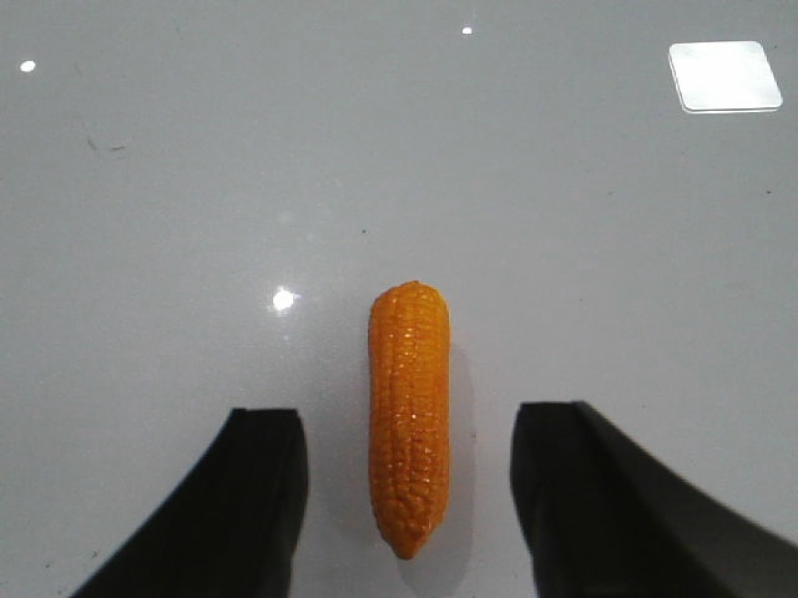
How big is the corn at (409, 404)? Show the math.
Physical size ≈ 13.6 cm
Endpoints: (409, 282), (409, 557)
Size in the image = 557 − 282 = 275 px
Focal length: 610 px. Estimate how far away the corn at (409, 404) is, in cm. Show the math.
Depth = focal length × physical size / size in the image = 610 × 13.6 / 275 = 30.2 cm
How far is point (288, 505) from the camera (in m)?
0.10
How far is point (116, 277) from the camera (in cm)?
39.5
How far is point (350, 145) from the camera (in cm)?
44.1
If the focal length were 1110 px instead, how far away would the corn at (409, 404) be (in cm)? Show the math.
Depth = focal length × physical size / size in the image = 1110 × 13.6 / 275 = 54.9 cm
